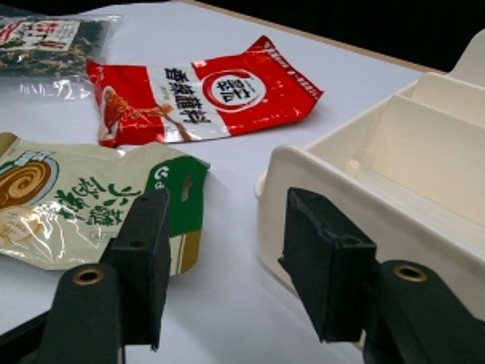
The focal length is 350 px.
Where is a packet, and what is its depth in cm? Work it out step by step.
Pixel: (219, 98)
Endpoints: (98, 106), (305, 78)
Size in pixels = sqrt((305 - 98)^2 + (106 - 78)^2) = 209 px
Physical size ≈ 20.8 cm
Distance = focal length * physical size / size in pixels = 350 * 20.8 / 209 = 34.8 cm
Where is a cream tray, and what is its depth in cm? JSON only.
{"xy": [423, 168], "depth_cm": 23.1}
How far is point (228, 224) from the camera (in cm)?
23.2
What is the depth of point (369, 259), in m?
0.07
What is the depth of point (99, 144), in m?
0.30
